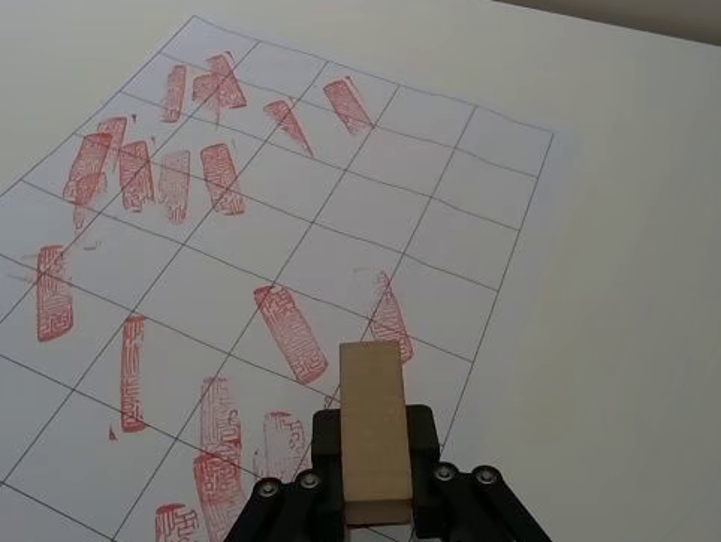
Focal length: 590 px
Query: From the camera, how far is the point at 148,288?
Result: approximately 22.3 cm
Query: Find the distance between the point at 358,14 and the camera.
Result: approximately 29.8 cm
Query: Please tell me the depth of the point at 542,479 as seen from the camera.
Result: approximately 19.8 cm
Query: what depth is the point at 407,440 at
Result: approximately 15.5 cm
